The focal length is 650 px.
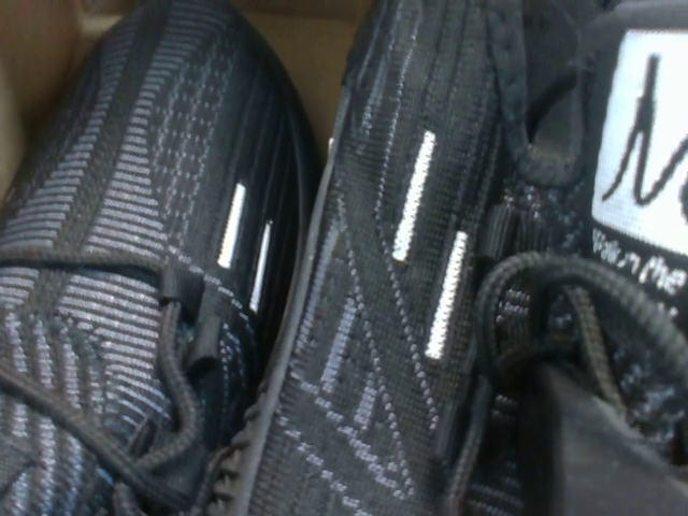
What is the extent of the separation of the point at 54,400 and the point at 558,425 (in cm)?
10.0

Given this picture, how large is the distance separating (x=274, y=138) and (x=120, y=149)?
0.04 m

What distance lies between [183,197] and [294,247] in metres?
0.03

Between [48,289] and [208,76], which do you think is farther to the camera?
[208,76]

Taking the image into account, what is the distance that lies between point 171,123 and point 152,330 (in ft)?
0.20

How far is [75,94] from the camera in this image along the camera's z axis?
0.19 metres

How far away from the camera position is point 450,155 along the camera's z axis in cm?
12.4

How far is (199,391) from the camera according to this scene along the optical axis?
141 millimetres

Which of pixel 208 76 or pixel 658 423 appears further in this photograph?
pixel 208 76

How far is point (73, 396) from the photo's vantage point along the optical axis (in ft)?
0.45

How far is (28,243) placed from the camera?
0.505 ft

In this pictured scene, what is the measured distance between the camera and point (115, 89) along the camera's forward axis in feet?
0.59

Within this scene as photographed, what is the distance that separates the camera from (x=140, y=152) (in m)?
0.17

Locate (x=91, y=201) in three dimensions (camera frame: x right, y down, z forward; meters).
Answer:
(-0.061, -0.017, 0.161)

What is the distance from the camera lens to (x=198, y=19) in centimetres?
18.9

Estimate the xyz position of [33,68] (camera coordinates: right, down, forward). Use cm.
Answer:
(-10.0, -6.7, 21.5)

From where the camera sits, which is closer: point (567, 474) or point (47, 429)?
point (567, 474)
